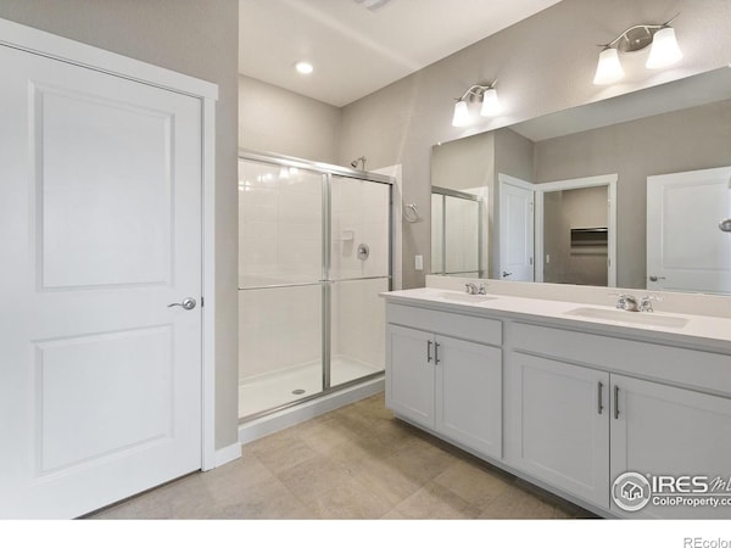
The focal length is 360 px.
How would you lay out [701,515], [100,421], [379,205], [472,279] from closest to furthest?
[701,515] → [100,421] → [472,279] → [379,205]

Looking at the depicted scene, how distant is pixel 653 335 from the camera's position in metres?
1.30

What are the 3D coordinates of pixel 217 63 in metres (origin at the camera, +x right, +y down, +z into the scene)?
(-0.78, -1.11, 1.91)

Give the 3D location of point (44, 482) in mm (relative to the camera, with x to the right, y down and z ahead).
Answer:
(-1309, 852, 1490)

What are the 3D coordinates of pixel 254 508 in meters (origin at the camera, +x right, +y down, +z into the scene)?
(-0.50, 1.06, 1.63)

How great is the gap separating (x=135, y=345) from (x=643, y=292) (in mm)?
2511

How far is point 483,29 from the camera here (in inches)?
92.7

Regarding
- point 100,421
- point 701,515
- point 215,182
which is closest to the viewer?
point 701,515

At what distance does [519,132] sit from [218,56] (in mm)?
1820

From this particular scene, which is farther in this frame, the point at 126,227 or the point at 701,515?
the point at 126,227

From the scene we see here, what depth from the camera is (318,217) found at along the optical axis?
2.85 metres

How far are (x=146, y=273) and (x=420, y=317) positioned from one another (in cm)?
147

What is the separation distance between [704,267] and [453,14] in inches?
77.5

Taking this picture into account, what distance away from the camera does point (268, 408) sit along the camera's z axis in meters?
2.46

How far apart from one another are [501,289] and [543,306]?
506mm

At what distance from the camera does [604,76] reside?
187cm

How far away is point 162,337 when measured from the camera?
1.77 meters

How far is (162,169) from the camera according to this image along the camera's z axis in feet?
5.69

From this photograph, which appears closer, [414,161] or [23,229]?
[23,229]

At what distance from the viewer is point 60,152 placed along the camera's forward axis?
4.86 feet

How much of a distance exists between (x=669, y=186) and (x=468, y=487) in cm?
178

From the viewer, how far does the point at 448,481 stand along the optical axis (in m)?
1.81
